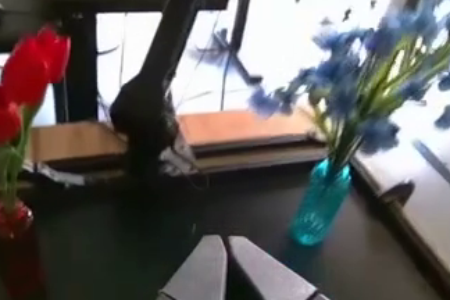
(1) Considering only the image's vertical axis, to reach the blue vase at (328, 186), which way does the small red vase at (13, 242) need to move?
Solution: Up.
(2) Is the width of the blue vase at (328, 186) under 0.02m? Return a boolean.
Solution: False
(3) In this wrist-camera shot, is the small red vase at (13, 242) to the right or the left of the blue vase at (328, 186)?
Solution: Left.
